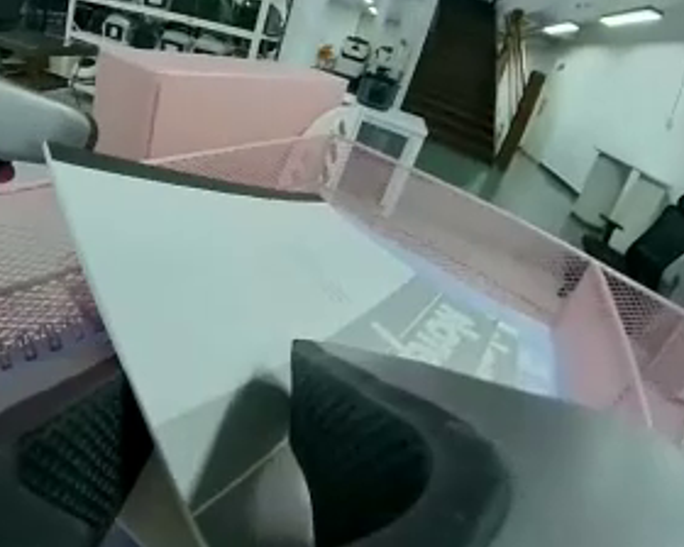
Q: Estimate how far from the lens the surface at 250,37 is.
A: About 7.1 ft.
Q: The surface at 162,62: more than 0.69 ft from the lens or not? Answer yes or no.
A: No.
Q: which one closer to camera, the surface at 243,98 or the surface at 414,101?
A: The surface at 243,98.
Q: What is the distance between the camera and the surface at 37,57?
A: About 6.1 ft.
Q: How far from the surface at 250,37 is the surface at 414,101?
A: About 11.9 ft.
Q: Give me the direct distance from the surface at 367,96 to the surface at 37,57.
A: About 8.6 ft.
